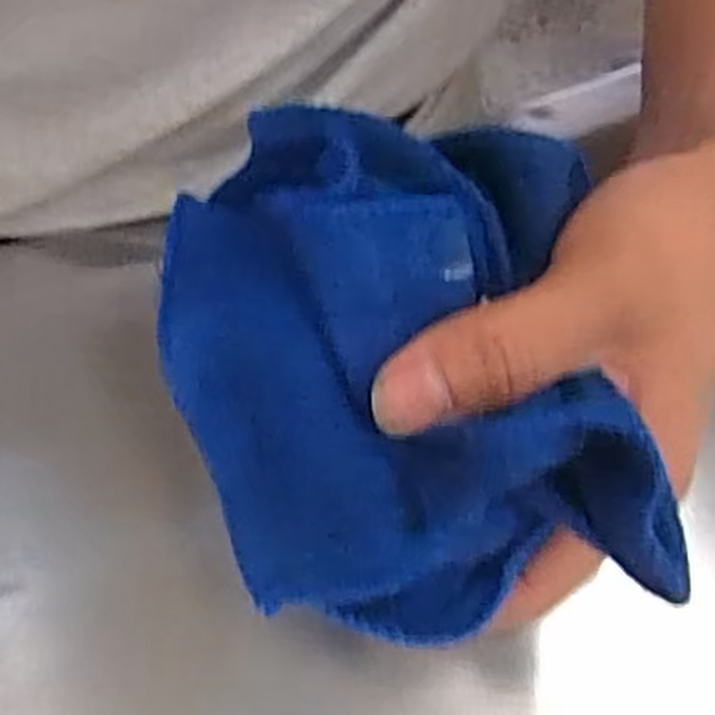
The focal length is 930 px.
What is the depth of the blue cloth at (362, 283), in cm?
23.5
